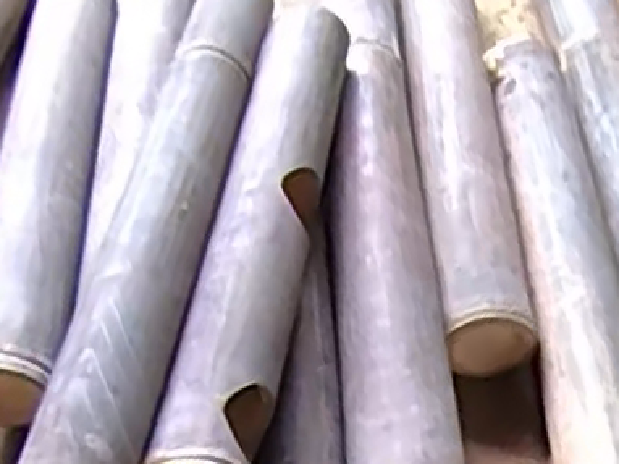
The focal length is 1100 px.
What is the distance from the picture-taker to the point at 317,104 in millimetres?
904

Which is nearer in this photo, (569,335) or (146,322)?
(146,322)

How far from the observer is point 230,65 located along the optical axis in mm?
893

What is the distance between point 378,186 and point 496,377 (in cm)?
17.8

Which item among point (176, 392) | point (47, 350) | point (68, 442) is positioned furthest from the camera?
point (47, 350)

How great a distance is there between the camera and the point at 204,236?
2.598 feet

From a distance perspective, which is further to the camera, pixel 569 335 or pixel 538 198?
pixel 538 198

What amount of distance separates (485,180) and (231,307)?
0.968 feet

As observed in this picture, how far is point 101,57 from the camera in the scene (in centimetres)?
104.8

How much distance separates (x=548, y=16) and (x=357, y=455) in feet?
1.95

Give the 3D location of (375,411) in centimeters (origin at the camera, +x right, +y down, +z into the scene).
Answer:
(4.5, 12.3, 75.9)

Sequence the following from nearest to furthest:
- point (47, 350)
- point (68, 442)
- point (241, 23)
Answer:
point (68, 442)
point (47, 350)
point (241, 23)

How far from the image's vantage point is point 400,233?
2.879ft

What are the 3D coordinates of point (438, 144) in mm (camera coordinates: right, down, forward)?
(110, -74, 966)

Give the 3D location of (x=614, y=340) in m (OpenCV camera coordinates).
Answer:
(0.224, 0.081, 0.835)

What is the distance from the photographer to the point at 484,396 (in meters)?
0.86

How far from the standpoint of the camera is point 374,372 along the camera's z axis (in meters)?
0.79

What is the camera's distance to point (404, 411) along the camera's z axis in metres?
0.75

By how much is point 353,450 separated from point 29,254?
289mm

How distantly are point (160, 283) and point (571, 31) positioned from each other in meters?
0.58

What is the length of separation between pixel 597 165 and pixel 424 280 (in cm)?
21.9

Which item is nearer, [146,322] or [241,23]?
[146,322]

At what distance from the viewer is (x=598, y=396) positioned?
0.80 metres
